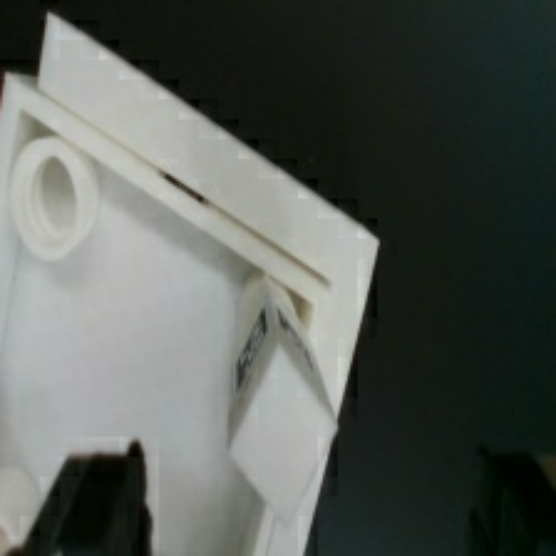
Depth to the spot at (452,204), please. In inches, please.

9.6 in

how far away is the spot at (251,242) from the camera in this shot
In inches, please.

8.0 in

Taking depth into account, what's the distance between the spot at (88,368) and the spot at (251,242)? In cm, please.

10.6 cm

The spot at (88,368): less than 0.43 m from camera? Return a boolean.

true

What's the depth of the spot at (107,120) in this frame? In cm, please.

18.7 cm

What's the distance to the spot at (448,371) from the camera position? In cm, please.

25.8 cm

